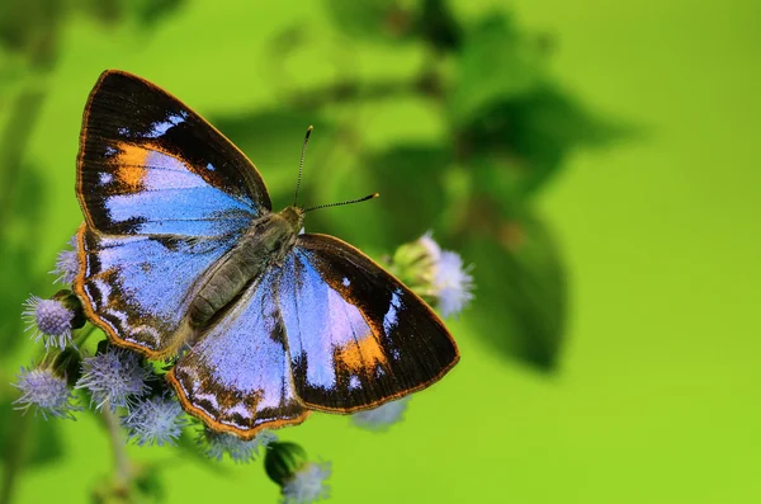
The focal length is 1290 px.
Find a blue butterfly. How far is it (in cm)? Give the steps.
Location: (234, 276)
Endpoints: (81, 146), (382, 401)
Span in the image = √((382 − 81)² + (401 − 146)²) = 394 px
Actual span ≈ 3.1 cm
Distance from the camera = focal length × actual span ÷ span in the image = 1290 × 3.1 ÷ 394 = 10.1 cm
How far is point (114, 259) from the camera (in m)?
0.101
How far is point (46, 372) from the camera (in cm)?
10.0
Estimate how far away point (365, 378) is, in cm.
9.8
